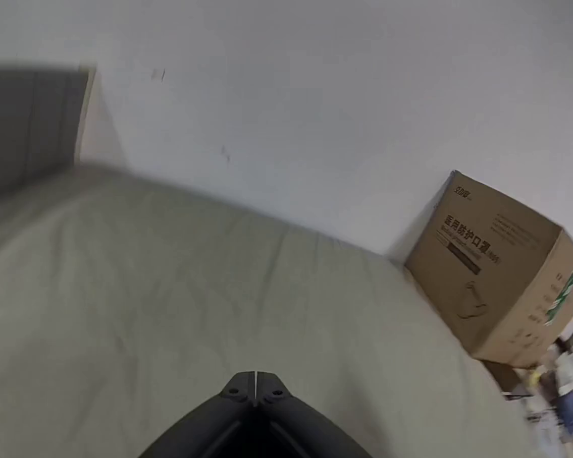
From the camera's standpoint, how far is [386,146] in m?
1.07

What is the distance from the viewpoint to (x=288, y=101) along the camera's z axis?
976 mm

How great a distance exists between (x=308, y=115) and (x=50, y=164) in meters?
0.92

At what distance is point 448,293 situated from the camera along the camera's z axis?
3.173 ft

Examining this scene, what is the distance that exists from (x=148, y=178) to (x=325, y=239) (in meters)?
0.71

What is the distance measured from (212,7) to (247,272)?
0.92 metres

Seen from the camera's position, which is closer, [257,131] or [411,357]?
[411,357]

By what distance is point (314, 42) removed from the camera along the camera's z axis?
89.3 centimetres

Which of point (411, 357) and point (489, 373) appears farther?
point (489, 373)

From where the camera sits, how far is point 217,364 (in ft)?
1.29

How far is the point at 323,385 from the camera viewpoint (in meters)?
0.44

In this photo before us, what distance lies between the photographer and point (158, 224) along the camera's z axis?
70.2 centimetres

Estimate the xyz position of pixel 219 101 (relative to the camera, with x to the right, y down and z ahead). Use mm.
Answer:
(-229, -463, 949)

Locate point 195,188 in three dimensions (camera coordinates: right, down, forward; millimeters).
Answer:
(-350, -160, 1074)

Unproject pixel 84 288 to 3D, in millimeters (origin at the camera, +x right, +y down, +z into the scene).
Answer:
(-343, 97, 401)

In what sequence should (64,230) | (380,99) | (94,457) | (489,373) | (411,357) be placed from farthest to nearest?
(380,99) → (489,373) → (411,357) → (64,230) → (94,457)

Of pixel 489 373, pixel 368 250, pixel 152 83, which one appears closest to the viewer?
pixel 489 373

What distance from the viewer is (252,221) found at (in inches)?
38.66

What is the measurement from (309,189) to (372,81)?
1.593ft

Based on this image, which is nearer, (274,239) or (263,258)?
(263,258)

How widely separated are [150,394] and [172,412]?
38mm

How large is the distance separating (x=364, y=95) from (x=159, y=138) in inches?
30.72

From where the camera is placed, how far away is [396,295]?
3.012 feet
